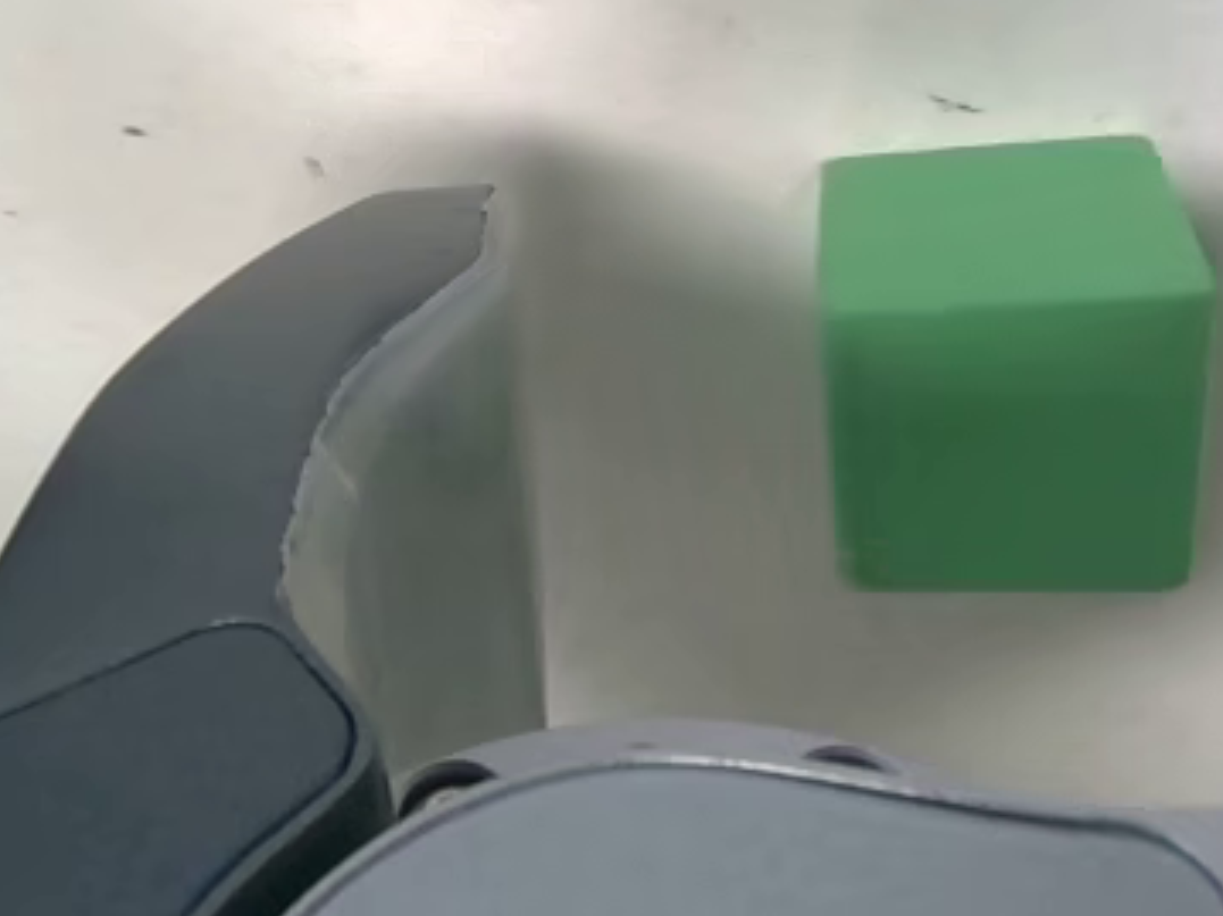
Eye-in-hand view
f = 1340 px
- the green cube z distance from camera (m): 0.14
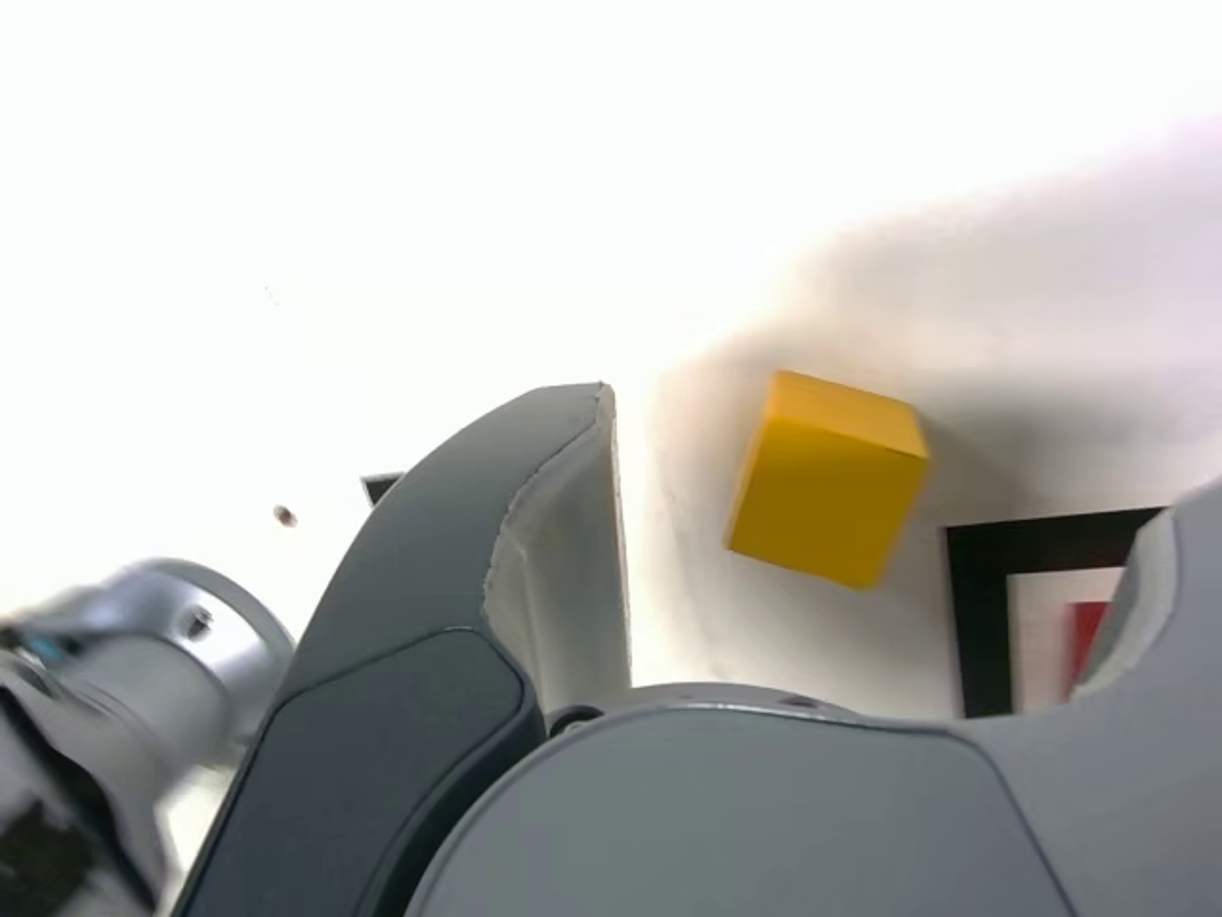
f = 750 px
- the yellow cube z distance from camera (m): 0.18
